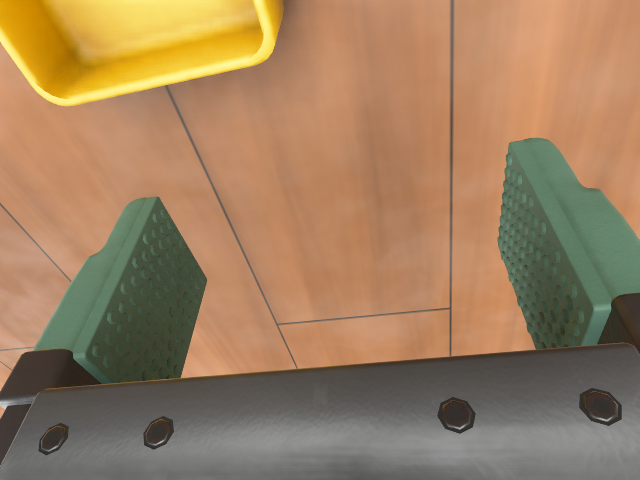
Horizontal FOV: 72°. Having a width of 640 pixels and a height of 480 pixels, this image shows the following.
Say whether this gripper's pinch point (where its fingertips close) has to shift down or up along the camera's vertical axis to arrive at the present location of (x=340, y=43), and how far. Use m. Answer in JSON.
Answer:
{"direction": "up", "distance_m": 0.073}

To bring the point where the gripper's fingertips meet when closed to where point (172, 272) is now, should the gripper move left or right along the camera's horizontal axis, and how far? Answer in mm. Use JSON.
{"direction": "left", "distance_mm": 47}

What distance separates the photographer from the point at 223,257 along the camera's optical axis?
265 mm

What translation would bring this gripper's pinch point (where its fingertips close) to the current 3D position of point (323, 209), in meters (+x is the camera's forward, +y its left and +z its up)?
(0.105, 0.002, 0.011)

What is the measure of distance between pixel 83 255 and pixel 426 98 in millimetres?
217

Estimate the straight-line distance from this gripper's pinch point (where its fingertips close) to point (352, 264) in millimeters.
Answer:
137

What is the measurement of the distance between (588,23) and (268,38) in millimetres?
123

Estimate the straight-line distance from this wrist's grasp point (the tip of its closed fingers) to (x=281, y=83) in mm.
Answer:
86

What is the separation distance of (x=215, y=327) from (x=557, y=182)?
26.7 centimetres

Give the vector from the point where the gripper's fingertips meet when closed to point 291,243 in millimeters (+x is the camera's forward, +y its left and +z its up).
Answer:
(124, 21, -8)

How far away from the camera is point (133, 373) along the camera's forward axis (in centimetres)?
10.4

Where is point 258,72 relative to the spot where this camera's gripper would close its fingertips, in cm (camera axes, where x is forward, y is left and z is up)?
(5.4, 3.0, 6.5)

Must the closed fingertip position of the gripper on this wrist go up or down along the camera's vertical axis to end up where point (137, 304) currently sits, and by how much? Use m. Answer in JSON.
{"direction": "down", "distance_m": 0.022}

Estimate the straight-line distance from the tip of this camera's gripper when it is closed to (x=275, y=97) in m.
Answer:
0.087

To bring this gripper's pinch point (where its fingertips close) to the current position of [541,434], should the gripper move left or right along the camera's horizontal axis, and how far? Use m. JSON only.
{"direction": "right", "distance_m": 0.023}

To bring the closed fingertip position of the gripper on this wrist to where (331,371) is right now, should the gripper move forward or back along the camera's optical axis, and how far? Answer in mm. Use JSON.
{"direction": "back", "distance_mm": 64}

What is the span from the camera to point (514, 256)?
0.383 ft

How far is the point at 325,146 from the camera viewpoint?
0.209 metres

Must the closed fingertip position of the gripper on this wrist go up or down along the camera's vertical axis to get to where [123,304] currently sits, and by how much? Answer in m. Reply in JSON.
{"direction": "down", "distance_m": 0.021}

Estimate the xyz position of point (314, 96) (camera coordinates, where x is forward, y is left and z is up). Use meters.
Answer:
(0.191, 0.002, 0.062)
